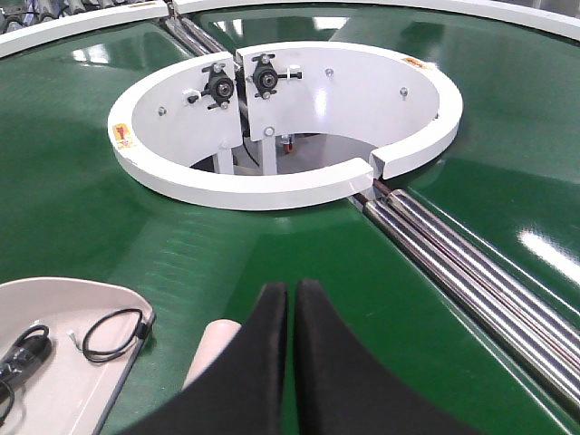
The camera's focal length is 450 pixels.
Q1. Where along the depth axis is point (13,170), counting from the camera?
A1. 0.732 m.

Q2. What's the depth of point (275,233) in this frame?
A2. 0.592 m.

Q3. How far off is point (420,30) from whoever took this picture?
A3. 1.260 m.

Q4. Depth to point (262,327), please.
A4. 0.091 m.

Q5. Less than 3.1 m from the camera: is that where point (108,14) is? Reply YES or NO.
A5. YES.

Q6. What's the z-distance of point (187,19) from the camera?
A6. 1.396 m.

